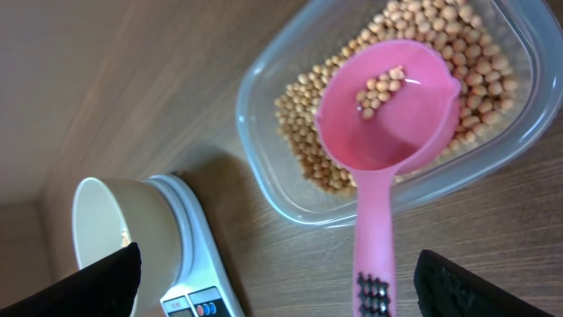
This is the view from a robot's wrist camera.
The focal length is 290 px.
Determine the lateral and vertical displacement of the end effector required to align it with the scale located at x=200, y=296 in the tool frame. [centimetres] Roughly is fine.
left: 10 cm, down: 22 cm
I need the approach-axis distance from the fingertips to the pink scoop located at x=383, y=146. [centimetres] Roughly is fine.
roughly 9 cm
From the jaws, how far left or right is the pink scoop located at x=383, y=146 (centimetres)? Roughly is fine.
right: 6 cm
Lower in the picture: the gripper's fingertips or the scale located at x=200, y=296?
the scale located at x=200, y=296
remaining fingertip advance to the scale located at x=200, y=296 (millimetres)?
roughly 171 mm
